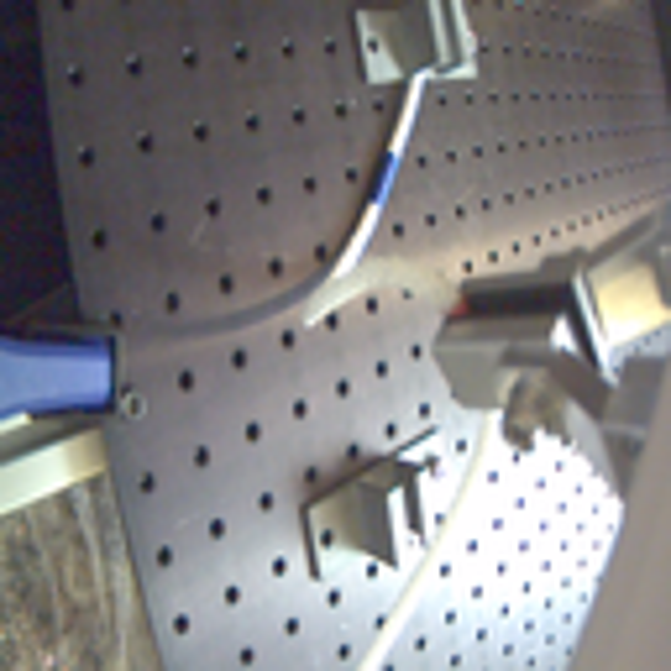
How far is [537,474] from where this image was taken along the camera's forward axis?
14.06 inches

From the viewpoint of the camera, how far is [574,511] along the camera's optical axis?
0.39 meters

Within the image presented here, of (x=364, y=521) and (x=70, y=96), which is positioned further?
(x=364, y=521)

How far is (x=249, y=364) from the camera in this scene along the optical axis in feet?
0.76

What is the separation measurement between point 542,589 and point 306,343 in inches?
9.52

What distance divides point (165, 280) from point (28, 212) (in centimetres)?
5.9

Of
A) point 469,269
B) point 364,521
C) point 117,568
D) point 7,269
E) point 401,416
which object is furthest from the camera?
point 469,269

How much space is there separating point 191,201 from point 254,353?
2.18 inches

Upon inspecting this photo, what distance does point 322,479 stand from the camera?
0.26 metres

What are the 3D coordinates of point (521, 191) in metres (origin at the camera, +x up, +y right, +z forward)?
(0.073, 0.118, 0.342)

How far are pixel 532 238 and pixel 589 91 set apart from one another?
0.14 metres

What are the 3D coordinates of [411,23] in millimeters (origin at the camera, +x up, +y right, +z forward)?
(123, 37, 267)

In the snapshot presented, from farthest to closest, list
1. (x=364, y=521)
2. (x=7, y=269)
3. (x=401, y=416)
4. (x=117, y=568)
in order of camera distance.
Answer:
1. (x=401, y=416)
2. (x=364, y=521)
3. (x=117, y=568)
4. (x=7, y=269)

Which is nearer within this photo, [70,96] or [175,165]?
[70,96]

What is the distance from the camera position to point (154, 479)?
0.685 feet

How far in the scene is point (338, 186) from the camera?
0.847 ft

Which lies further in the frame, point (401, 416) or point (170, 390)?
point (401, 416)

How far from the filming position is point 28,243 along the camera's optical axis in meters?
0.19

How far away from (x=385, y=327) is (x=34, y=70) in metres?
0.18

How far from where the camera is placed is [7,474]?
0.498ft

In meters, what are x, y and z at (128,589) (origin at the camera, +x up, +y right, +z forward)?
(-0.080, -0.090, 0.213)

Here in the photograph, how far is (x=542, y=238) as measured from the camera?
1.173 ft

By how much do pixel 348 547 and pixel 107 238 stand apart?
0.15m
